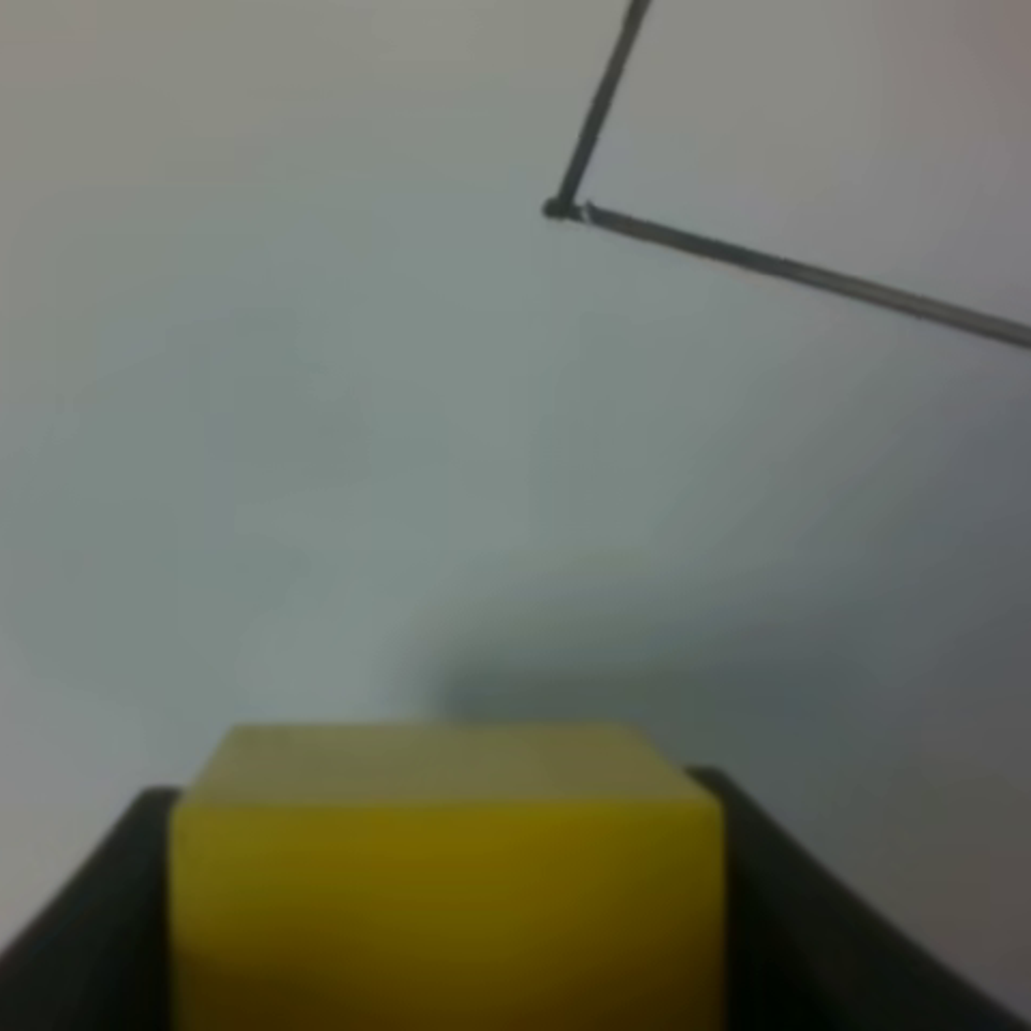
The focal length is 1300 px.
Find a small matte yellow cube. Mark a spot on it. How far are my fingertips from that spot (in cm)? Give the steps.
Where the fingertips would meet: at (402, 842), depth ≈ 12.0 cm
Small matte yellow cube: at (488, 875), depth ≈ 9.2 cm
Ahead = object depth - fingertip depth = 9.2 - 12.0 = -2.8 cm
Right of the fingertips ≈ 0.5 cm
Down from the fingertips ≈ -0.5 cm
Distance = sqrt(ahead^2 + right^2 + down^2) = sqrt((-2.8)^2 + 0.5^2 + (-0.5)^2) = 2.9 cm
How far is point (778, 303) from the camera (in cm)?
17.4
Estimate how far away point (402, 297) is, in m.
0.187
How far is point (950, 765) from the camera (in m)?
0.162
